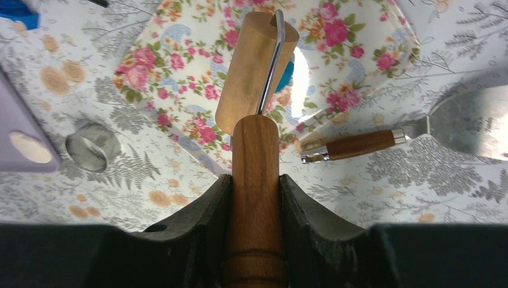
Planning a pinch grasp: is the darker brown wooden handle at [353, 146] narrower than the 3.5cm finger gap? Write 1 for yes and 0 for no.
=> 1
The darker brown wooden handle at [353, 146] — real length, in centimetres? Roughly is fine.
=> 8cm
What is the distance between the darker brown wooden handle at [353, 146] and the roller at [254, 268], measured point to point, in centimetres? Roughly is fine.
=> 25cm
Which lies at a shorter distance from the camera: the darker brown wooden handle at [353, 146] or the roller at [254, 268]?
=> The roller
